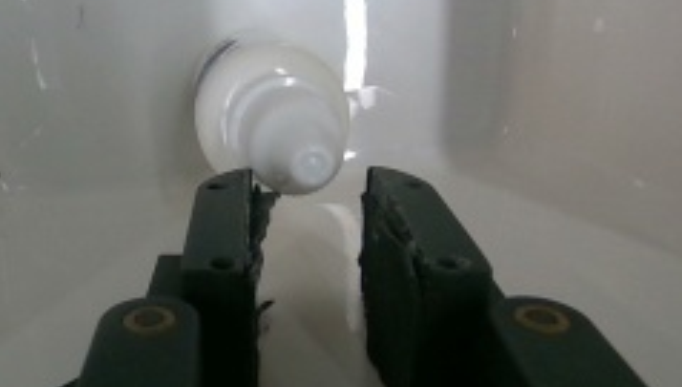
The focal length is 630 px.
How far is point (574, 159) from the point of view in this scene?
16.8cm

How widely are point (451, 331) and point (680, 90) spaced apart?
9.1 centimetres

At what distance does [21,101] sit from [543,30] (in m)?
0.141

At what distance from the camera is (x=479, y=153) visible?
0.185 meters

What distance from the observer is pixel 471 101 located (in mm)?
183

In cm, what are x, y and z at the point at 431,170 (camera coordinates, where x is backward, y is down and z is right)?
(-18.3, -0.7, 2.5)

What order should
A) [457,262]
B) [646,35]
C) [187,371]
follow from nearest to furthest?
[187,371], [457,262], [646,35]

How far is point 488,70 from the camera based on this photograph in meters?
0.181

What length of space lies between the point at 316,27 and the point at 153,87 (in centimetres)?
4.6

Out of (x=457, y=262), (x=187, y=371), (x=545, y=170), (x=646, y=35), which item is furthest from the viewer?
(x=545, y=170)

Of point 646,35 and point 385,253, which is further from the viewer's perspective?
point 646,35

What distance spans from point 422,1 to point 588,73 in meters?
0.046

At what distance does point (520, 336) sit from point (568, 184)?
0.096 meters

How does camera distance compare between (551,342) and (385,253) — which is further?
(385,253)

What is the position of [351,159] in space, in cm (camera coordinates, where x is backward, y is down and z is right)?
(-18.0, -1.0, 0.2)

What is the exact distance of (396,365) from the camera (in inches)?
3.55

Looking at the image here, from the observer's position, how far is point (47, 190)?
162 mm

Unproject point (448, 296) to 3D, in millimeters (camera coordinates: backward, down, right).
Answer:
(-82, 13, 13)

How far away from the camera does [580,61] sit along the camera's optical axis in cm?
16.8

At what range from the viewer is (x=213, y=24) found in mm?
160

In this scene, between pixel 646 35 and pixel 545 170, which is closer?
pixel 646 35

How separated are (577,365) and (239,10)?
4.86 inches

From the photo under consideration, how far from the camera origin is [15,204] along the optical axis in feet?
0.522
